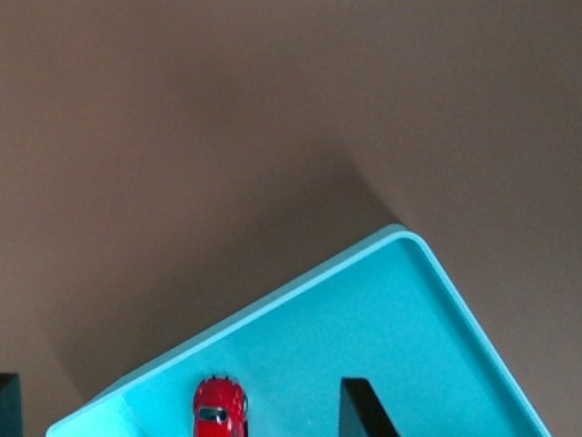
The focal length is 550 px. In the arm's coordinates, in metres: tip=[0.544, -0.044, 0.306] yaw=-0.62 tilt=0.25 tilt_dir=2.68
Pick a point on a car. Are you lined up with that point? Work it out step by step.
Car: pixel (219, 403)
Where the gripper would land: (280, 226)
Offset right in the image ≈ -0.041 m
Offset up in the image ≈ -0.125 m
Image right, in the arm's axes = (cos(yaw), sin(yaw)) = (cos(-0.62), sin(-0.62)) = (0.814, -0.581)
Image up, in the arm's axes = (-sin(yaw), cos(yaw)) = (0.581, 0.814)
Move = offset right · image right + offset up · image up = -0.041 · (0.814, -0.581) + (-0.125) · (0.581, 0.814) = (-0.106, -0.078) m
New position = tip + move = (0.544, -0.044) + (-0.106, -0.078) = (0.438, -0.122) m
Length of the move = √((-0.106)² + (-0.078)²) = 0.132 m
Lined up (within 0.02 m)? 0.132 ≥ 0.02, so no
